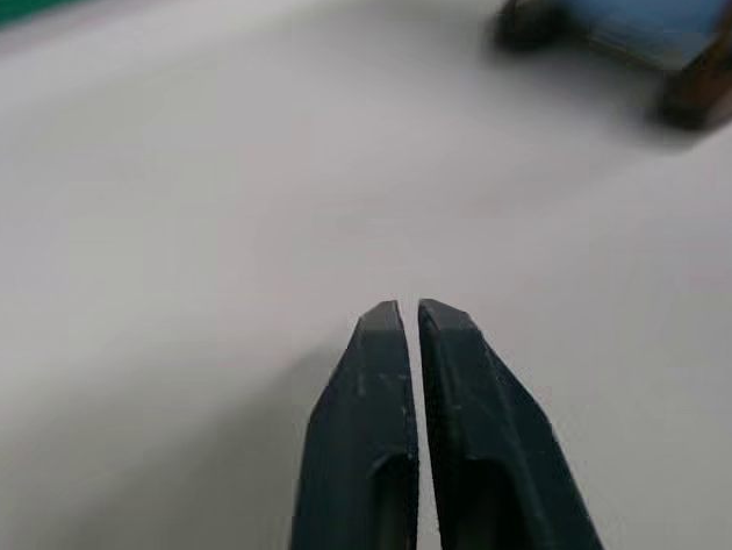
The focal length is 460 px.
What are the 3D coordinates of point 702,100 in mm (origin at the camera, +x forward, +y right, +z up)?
(176, 131, 68)

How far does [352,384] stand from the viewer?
67mm

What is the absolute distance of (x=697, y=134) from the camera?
0.186m

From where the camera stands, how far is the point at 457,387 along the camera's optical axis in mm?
66

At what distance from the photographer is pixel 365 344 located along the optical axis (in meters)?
0.074

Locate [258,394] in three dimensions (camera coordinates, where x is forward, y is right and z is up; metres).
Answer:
(0.108, -0.025, -0.028)

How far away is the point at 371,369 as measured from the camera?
0.225ft

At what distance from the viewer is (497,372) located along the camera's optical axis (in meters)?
0.070

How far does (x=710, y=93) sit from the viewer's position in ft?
0.573

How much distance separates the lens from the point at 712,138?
18.3 cm

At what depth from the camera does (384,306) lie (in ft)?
0.295

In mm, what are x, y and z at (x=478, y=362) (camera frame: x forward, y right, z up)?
(70, 17, -13)
